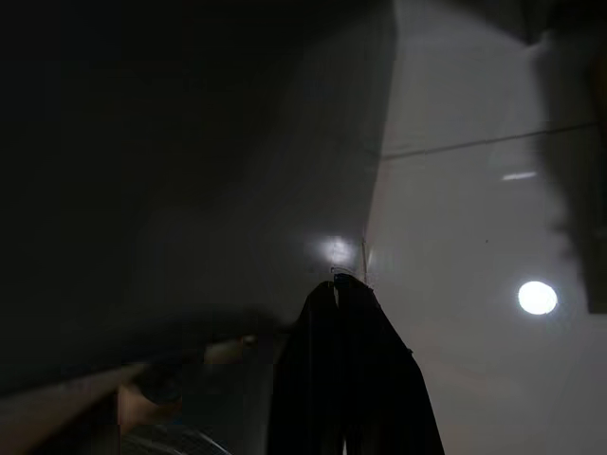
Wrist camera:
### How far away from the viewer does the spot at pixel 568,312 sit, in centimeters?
58.4cm.

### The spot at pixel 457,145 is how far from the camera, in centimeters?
65.8cm.

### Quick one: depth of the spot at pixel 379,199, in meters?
0.682m.

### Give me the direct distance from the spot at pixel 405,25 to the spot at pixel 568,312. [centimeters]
59.8cm.

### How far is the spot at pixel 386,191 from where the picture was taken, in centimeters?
68.0cm.

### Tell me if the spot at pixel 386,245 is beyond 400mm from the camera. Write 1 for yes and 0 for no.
1

